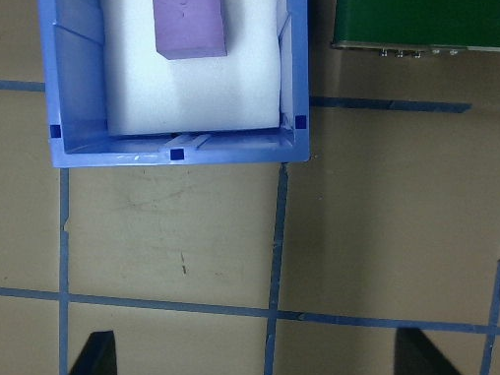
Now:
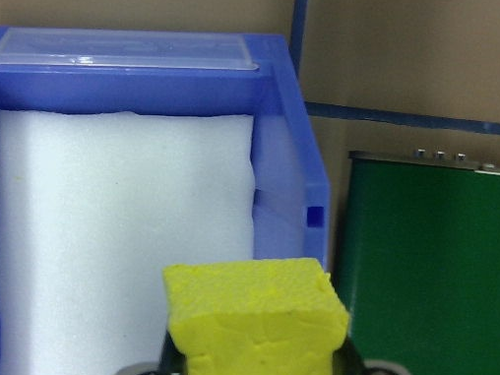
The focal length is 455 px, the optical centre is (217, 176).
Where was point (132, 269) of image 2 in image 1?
out of view
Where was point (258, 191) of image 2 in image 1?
out of view
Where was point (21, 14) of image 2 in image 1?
out of view
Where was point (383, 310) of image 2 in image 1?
out of view
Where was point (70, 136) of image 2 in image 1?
out of view
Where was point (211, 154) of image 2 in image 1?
out of view
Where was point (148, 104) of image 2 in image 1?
out of view
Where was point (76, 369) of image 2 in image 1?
[153, 45]
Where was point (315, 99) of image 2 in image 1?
out of view
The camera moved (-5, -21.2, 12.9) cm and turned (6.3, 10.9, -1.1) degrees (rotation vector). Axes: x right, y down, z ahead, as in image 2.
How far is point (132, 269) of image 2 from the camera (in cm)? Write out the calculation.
Same point in image 1: out of view, so can't triangulate
Depth by eye ≈ 31.1 cm
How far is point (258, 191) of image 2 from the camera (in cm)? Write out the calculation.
Same point in image 1: out of view, so can't triangulate
Depth by eye ≈ 31.4 cm
